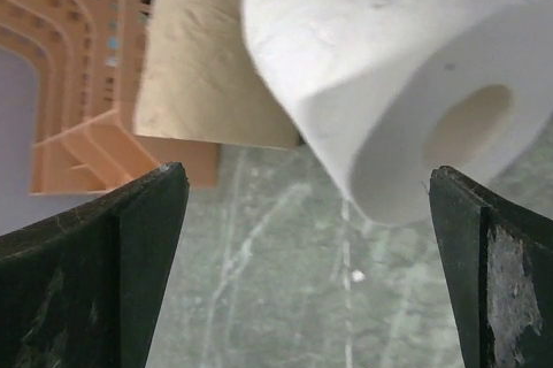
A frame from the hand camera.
required lateral move for the white paper towel roll at (367, 44): right
required lateral move for the tan quilted paper towel roll at (204, 92): left
